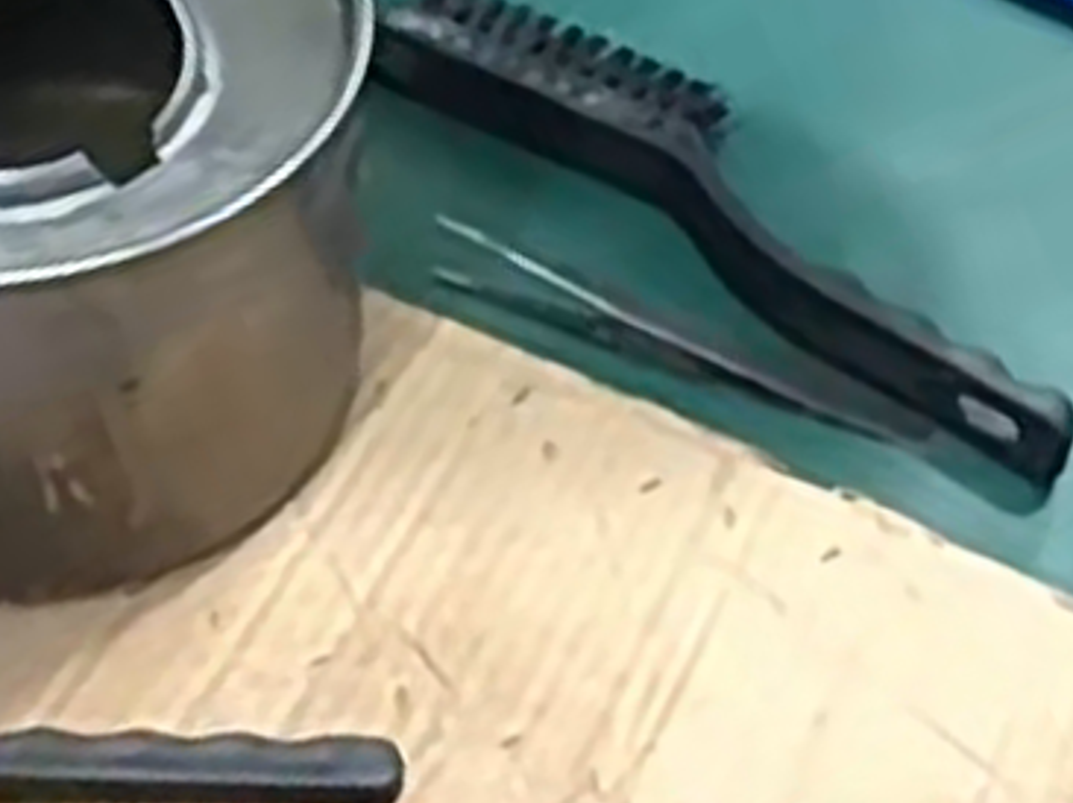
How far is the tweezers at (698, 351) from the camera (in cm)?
52.7
